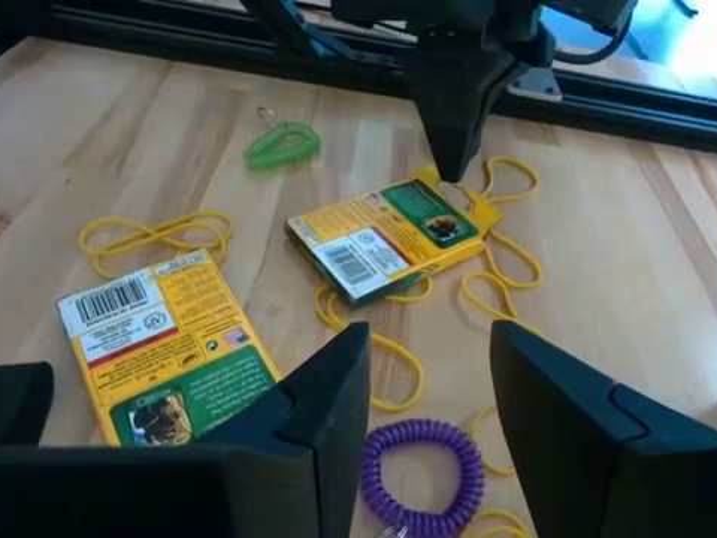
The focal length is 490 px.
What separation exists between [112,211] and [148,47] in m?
0.191

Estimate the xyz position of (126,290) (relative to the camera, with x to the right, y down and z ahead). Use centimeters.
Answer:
(-11.1, 1.0, 24.1)

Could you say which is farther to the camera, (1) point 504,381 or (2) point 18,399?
(2) point 18,399

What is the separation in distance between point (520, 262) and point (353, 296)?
0.117 meters

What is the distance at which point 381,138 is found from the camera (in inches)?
14.68

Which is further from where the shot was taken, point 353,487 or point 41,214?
point 41,214

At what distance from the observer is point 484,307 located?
27.2cm

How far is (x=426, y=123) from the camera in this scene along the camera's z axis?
265 mm

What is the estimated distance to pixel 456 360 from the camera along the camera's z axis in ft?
0.813

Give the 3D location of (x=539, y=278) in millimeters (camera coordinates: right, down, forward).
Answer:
(111, 6, 290)

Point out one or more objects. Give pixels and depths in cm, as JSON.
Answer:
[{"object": "purple coil", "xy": [420, 464], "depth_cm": 21.0}]

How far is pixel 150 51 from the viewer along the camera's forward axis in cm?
40.9

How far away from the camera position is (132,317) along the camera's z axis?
0.762 feet

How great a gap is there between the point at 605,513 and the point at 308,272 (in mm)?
226

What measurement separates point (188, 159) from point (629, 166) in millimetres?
344

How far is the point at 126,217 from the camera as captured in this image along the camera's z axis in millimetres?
289

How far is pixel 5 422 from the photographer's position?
185 mm
